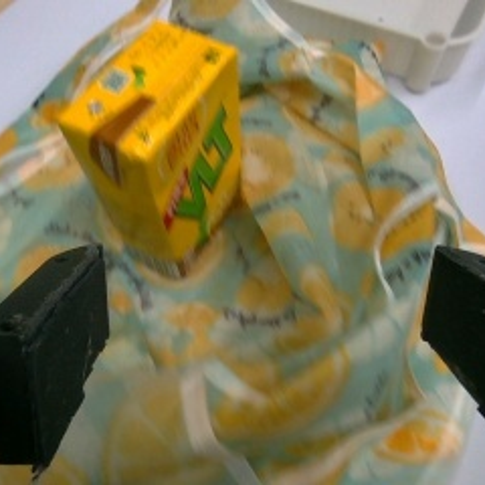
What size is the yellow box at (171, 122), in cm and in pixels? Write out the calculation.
Physical span ≈ 8.5 cm
Edge pixels: (110, 213), (225, 44)
Span in the image = √((225 − 110)² + (213 − 44)²) = 204 px
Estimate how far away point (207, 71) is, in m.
0.165
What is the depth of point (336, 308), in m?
0.166
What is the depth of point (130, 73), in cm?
16.5
